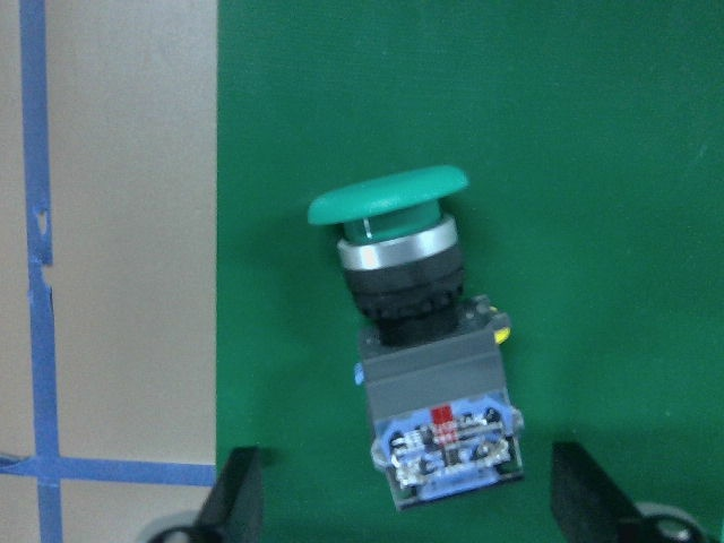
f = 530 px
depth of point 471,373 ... 0.14 meters
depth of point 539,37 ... 0.14 meters
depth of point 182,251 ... 0.21 meters
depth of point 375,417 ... 0.14 meters
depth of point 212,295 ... 0.22 meters
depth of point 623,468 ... 0.16 meters
